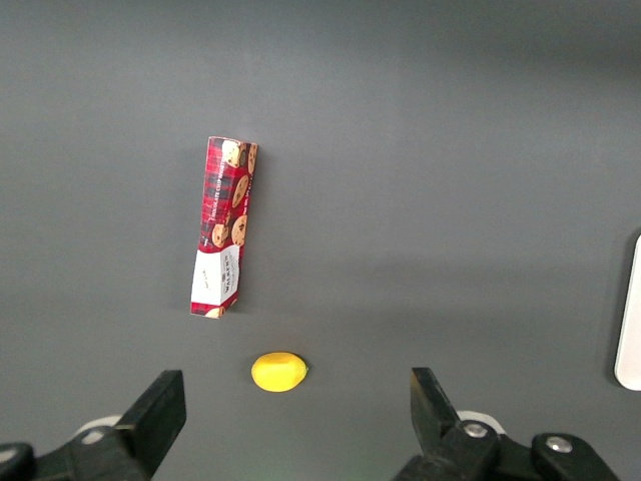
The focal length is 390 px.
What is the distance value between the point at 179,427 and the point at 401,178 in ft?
1.55

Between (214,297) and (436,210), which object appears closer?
(214,297)

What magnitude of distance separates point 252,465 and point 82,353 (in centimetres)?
32.5

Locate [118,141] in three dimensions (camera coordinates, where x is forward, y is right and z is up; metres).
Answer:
(0.532, -0.282, 0.143)

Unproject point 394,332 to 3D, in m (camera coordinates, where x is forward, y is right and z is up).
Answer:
(0.598, 0.109, -0.133)

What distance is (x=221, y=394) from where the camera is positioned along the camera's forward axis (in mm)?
609

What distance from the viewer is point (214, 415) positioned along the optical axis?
0.62 meters

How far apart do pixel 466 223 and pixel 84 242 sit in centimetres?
55.4

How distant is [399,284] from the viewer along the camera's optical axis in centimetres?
58.3

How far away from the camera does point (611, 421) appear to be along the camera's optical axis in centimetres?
63.6

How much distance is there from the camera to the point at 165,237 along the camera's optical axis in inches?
21.93

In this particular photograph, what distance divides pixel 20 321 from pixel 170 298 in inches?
9.07

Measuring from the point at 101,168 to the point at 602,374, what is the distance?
0.82 meters

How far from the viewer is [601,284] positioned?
0.59 m

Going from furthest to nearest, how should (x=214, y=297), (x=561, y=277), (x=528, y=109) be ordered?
(x=561, y=277) > (x=528, y=109) > (x=214, y=297)

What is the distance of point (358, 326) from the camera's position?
23.41 inches

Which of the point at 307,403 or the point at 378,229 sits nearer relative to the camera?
the point at 378,229

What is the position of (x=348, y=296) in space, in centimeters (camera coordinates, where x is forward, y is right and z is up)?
(58.5, 3.7, -7.6)

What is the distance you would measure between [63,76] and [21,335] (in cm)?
38.3

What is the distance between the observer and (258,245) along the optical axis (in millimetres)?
567

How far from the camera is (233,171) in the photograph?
1.545 feet

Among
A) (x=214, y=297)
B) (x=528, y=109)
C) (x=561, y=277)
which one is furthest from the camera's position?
(x=561, y=277)
